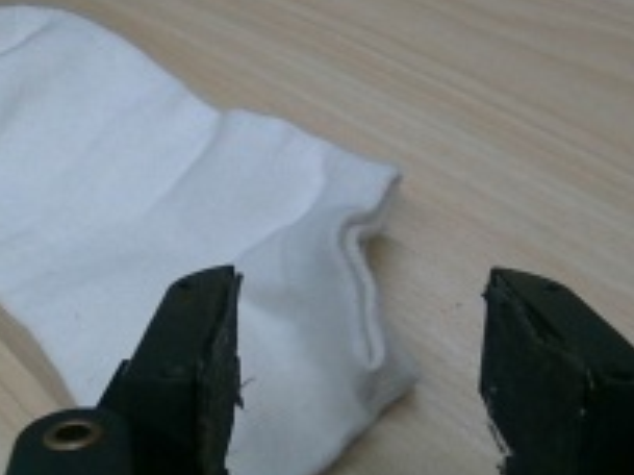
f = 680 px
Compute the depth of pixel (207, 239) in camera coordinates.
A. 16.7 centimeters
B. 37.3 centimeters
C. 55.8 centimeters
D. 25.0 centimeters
A.
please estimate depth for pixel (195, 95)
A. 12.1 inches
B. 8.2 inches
B.
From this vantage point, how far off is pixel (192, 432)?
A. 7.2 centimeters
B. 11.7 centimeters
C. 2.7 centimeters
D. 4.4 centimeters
A.
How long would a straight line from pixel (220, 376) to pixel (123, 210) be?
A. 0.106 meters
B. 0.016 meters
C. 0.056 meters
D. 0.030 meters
A.
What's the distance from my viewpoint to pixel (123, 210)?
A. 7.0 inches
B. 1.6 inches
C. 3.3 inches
A.
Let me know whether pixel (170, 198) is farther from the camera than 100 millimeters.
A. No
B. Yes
B.
